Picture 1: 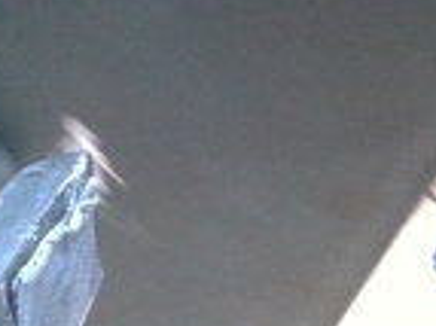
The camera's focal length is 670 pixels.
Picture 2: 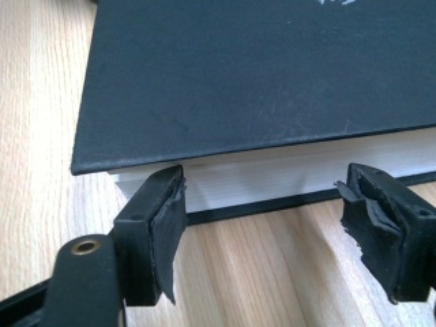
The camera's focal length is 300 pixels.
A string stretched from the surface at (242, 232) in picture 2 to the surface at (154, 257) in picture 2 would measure 2.1 inches.
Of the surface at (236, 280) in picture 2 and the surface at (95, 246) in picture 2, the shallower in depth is the surface at (95, 246) in picture 2.
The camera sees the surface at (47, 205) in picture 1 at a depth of 3.2 inches.
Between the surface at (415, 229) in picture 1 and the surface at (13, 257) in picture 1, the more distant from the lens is the surface at (415, 229) in picture 1.
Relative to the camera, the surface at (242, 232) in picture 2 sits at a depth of 4.6 inches.
